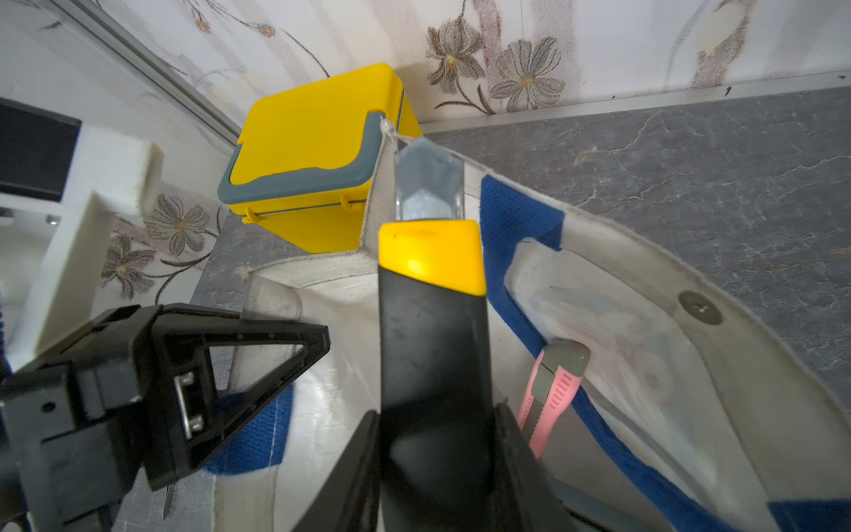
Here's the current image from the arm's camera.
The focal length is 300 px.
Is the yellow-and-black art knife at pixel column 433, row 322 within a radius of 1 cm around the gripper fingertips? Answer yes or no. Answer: no
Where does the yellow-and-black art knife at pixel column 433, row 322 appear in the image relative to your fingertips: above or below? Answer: above
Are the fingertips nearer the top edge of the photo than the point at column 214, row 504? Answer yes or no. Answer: yes
